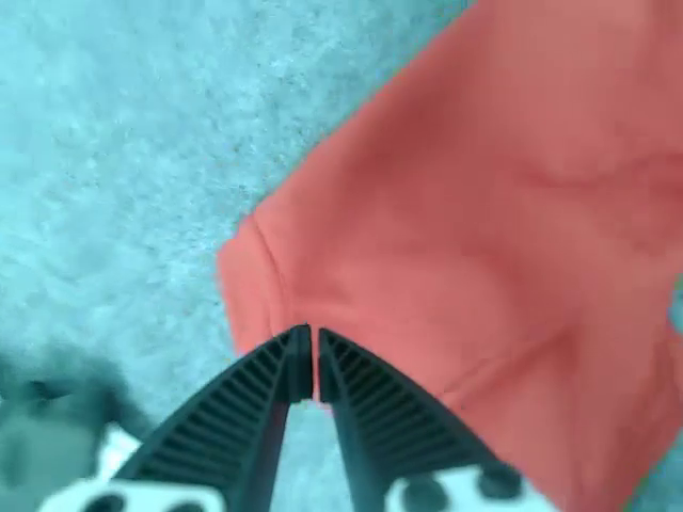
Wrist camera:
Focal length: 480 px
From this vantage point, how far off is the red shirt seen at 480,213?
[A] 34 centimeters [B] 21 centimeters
B
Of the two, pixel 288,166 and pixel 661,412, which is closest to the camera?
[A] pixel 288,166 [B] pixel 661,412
B
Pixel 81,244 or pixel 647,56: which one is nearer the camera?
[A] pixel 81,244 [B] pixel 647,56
B
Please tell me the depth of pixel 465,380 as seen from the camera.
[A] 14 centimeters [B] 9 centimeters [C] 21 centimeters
C
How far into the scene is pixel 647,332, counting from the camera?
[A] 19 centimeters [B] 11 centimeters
A
